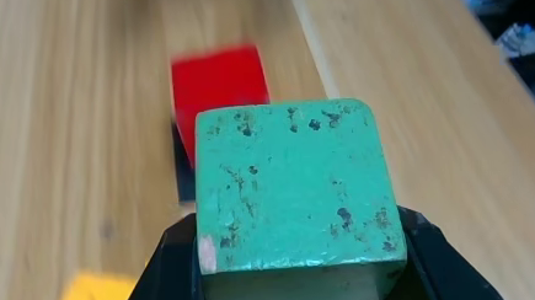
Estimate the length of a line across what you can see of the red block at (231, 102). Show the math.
True size ≈ 3.9 cm
Endpoints: (176, 115), (267, 94)
Size in pixels = √((267 - 176)² + (115 - 94)²) = 93 px
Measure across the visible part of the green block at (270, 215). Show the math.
True size ≈ 4.0 cm
Endpoints: (197, 221), (394, 206)
Size in pixels = √((394 - 197)² + (221 - 206)²) = 198 px
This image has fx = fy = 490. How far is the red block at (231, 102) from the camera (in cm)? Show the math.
Distance from the camera = focal length · true size / size in pixels = 490 · 3.9 / 93 = 20.5 cm
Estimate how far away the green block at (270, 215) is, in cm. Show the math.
Distance from the camera = focal length · true size / size in pixels = 490 · 4.0 / 198 = 9.9 cm
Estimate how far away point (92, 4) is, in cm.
32.7
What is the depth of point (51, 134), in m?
0.264
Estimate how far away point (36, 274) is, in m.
0.216
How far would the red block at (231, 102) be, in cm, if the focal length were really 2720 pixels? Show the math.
Distance from the camera = focal length · true size / size in pixels = 2720 · 3.9 / 93 = 114.1 cm
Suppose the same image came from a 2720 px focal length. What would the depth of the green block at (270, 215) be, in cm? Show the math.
Distance from the camera = focal length · true size / size in pixels = 2720 · 4.0 / 198 = 54.9 cm
